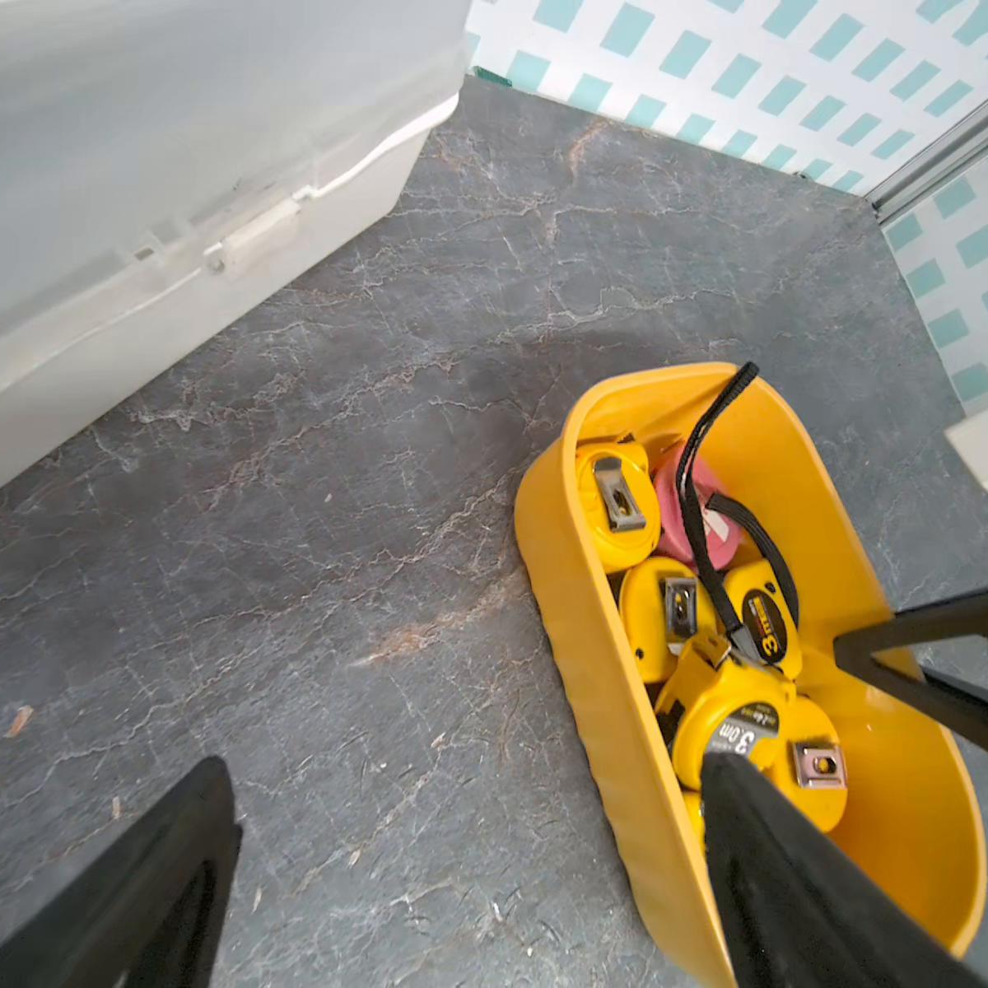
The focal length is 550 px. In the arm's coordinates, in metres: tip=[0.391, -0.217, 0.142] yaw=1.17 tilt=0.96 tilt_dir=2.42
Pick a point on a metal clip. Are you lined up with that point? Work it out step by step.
Metal clip: pixel (627, 519)
Going straight down, the gripper lands at: (317, 767)
Error right in the image ≈ 0.127 m
Error up in the image ≈ 0.097 m
Image right, in the arm's axes = (cos(yaw), sin(yaw)) = (cos(1.17), sin(1.17)) = (0.390, 0.921)
Image up, in the arm's axes = (-sin(yaw), cos(yaw)) = (-0.921, 0.390)
Move = error right × image right + error up × image up = 0.127 × (0.390, 0.921) + 0.097 × (-0.921, 0.390) = (-0.040, 0.155) m
Target = tip + move = (0.391, -0.217) + (-0.040, 0.155) = (0.351, -0.062) m
Distance to move = √((-0.040)² + 0.155²) = 0.160 m
Lined up (within 0.02 m)? 0.160 ≥ 0.02, so no
